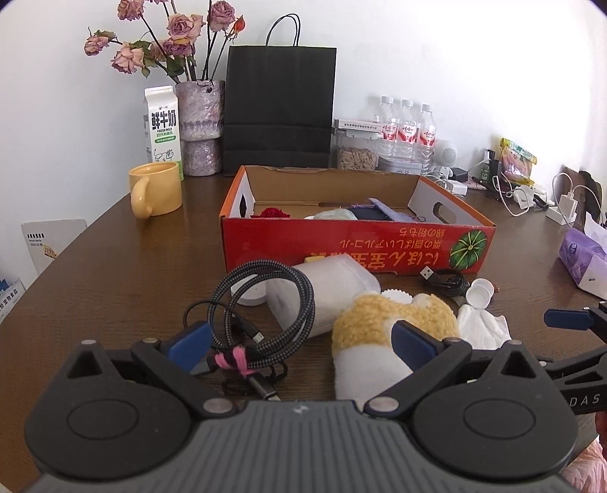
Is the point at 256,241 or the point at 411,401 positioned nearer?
the point at 411,401

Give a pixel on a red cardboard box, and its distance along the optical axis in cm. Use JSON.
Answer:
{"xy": [357, 247], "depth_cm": 28.8}

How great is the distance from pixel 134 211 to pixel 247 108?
36.6 centimetres

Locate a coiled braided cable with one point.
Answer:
(266,315)

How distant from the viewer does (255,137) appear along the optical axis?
622 millimetres

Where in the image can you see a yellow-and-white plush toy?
(387, 341)

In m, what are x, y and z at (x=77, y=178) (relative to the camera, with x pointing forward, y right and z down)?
(0.705, -0.754, -0.252)

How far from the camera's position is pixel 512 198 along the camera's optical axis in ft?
2.371

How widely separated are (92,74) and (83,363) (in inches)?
37.02

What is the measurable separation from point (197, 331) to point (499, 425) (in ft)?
0.388

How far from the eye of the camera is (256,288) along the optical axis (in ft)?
0.892

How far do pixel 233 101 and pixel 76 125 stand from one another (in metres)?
0.563

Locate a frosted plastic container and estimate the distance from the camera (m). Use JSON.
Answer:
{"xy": [326, 296], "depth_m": 0.225}

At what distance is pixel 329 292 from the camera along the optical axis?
0.229 metres

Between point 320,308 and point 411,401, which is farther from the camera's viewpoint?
point 320,308

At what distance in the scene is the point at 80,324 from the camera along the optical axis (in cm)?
21.4

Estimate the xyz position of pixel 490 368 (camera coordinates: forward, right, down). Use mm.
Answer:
(68, 59, 36)

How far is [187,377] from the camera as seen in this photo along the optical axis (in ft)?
0.229

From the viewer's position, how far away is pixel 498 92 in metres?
0.661

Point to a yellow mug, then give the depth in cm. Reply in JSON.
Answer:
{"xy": [156, 190], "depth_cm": 41.6}

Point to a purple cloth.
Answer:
(396, 216)

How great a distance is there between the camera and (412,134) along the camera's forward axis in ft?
2.280

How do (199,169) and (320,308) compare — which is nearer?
(320,308)
